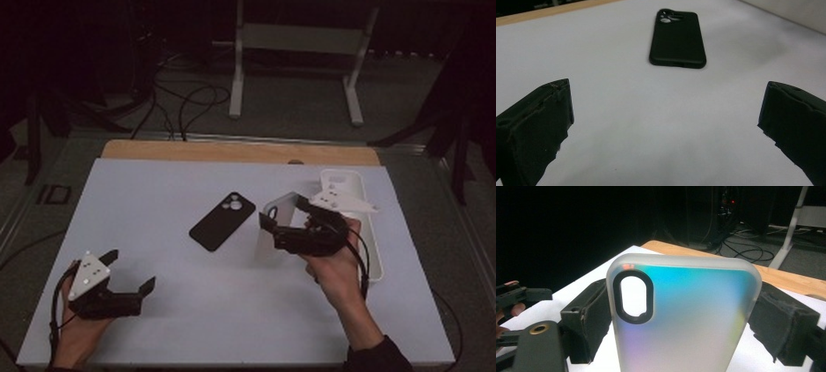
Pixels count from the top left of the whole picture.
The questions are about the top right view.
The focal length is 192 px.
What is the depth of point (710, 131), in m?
0.18
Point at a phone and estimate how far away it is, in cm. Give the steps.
Location: (678, 40)
Edge pixels: (652, 36), (702, 40)
Span in pixels = √((702 − 652)² + (40 − 36)²) = 50 px
Physical span ≈ 7.6 cm
Depth = focal length × physical span / span in pixels = 192 × 7.6 / 50 = 29.2 cm
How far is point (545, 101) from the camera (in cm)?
6.9
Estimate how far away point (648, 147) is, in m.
0.17
